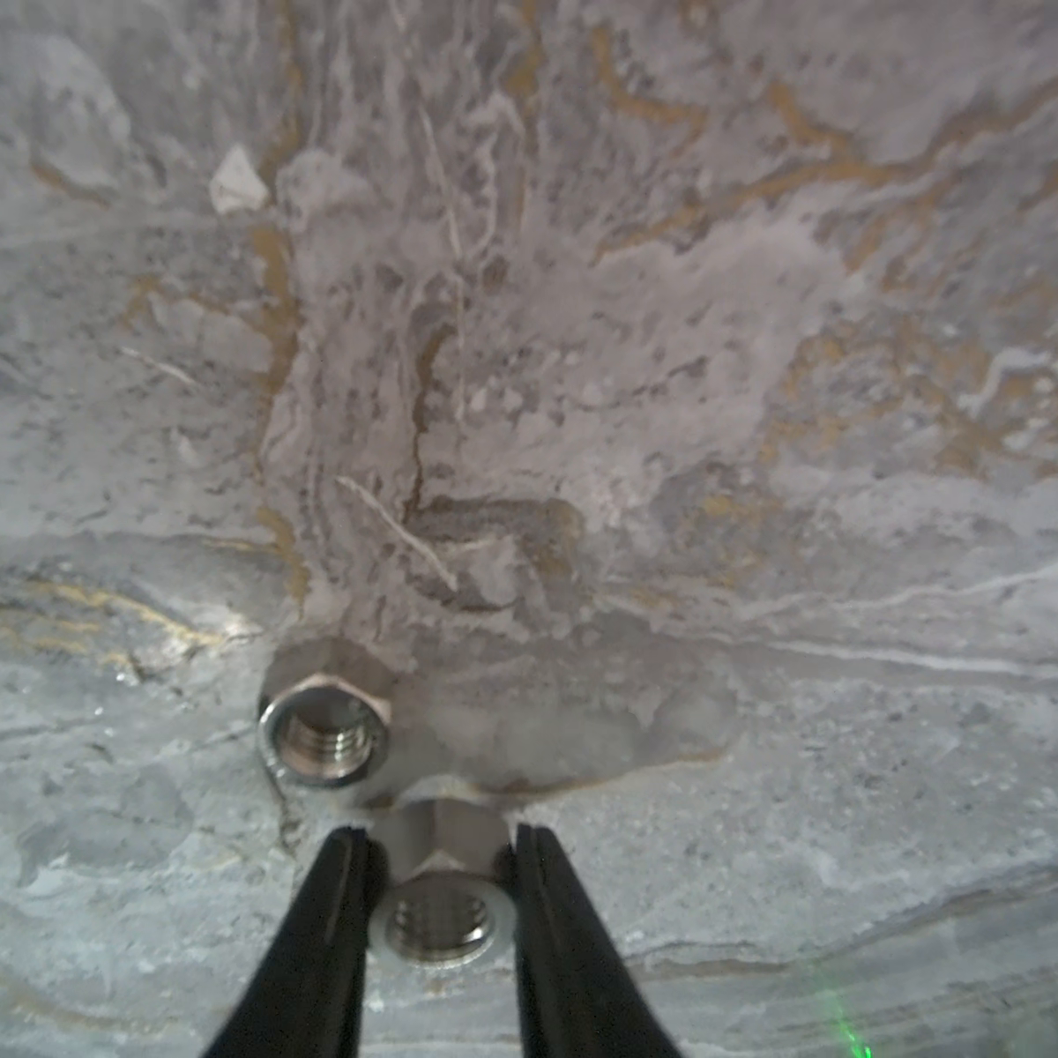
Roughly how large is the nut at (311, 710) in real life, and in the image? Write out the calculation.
Real span: about 2.0 cm
Opposite edges: (258, 706), (390, 717)
Apparent span = sqrt((390 - 258)^2 + (717 - 706)^2) = 132 px
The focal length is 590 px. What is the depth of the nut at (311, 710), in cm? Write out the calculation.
Depth = focal length * real span / apparent span = 590 * 2.0 / 132 = 8.9 cm
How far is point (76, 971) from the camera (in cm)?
11.5
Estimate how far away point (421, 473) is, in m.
0.08
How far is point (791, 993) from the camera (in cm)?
13.4
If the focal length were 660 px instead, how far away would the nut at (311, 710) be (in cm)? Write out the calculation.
Depth = focal length * real span / apparent span = 660 * 2.0 / 132 = 10.0 cm
